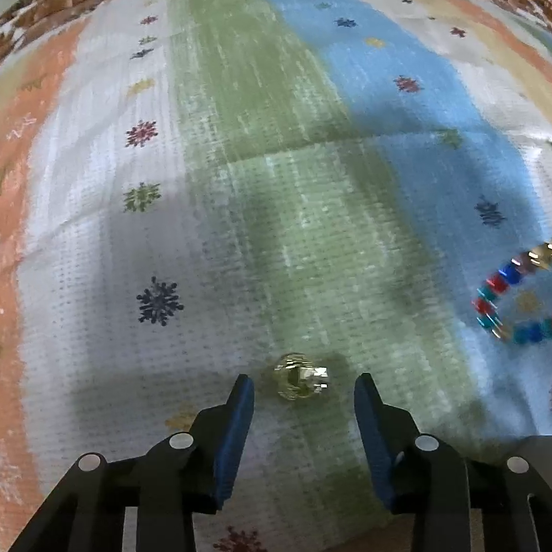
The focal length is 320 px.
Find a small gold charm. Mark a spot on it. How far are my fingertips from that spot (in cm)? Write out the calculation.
Where the fingertips would meet: pixel (302, 388), depth ≈ 13.1 cm
Small gold charm: pixel (298, 379), depth ≈ 13.1 cm
Ahead = object depth - fingertip depth = 13.1 - 13.1 = 0.0 cm
Right of the fingertips ≈ -0.2 cm
Down from the fingertips ≈ -0.4 cm
Distance = sqrt(ahead^2 + right^2 + down^2) = sqrt(0.0^2 + (-0.2)^2 + (-0.4)^2) = 0.4 cm
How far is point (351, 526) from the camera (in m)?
0.12
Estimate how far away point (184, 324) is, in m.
0.13
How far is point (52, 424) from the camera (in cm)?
11.0
